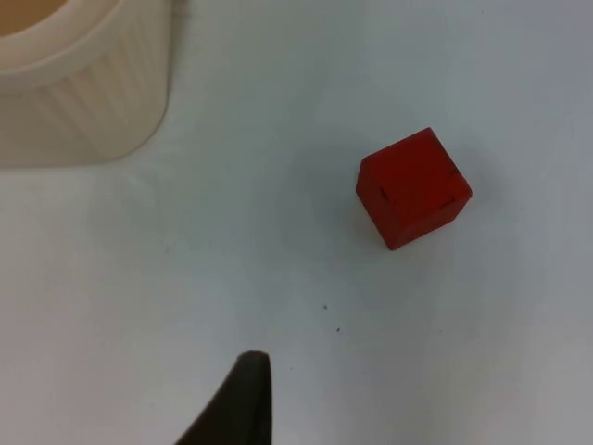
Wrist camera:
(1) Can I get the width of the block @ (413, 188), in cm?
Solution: approximately 6.7 cm
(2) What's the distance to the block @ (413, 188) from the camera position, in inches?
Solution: approximately 13.3 in
